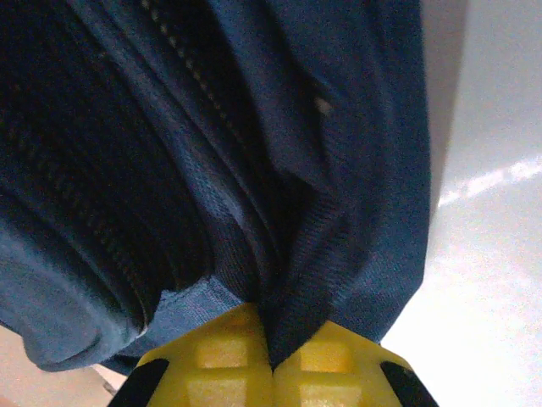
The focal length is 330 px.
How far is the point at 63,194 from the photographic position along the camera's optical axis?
0.094 metres

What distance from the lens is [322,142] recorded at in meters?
0.084

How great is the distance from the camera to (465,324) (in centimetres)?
13.0

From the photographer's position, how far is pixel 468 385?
14.9 centimetres

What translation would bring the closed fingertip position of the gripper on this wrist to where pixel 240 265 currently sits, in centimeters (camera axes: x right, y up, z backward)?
(-1.1, 1.3, -1.6)

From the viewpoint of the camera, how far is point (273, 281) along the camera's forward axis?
4.12 inches

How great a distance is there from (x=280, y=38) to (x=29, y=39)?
65 mm

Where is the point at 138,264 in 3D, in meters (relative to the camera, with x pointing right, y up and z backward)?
(-0.043, -0.021, -0.111)

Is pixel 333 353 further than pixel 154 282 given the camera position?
No

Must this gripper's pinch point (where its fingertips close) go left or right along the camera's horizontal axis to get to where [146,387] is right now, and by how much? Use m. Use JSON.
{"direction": "left", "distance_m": 0.022}

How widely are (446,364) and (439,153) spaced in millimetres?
105

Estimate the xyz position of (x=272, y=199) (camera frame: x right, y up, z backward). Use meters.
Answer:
(0.001, 0.001, -0.099)

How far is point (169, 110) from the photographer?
0.288ft

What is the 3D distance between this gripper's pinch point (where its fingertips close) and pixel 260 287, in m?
0.018

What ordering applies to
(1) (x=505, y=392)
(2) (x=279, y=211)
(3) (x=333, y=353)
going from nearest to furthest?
(3) (x=333, y=353) < (2) (x=279, y=211) < (1) (x=505, y=392)

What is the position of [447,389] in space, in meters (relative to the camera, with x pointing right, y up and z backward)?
(0.086, -0.090, -0.158)

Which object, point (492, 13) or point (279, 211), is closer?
point (492, 13)

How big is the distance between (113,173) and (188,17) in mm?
50

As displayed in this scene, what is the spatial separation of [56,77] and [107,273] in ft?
0.191

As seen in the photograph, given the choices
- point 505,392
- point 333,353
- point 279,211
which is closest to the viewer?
point 333,353

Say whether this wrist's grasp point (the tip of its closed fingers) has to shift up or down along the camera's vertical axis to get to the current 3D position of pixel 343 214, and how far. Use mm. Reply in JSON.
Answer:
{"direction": "up", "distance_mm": 31}

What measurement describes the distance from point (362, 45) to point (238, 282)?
0.264ft

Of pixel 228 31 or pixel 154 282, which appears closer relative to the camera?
pixel 228 31

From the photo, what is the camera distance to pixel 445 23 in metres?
0.079

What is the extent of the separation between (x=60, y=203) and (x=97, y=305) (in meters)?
0.036

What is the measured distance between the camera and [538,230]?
97 mm

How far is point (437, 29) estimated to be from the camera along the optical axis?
8.1 cm
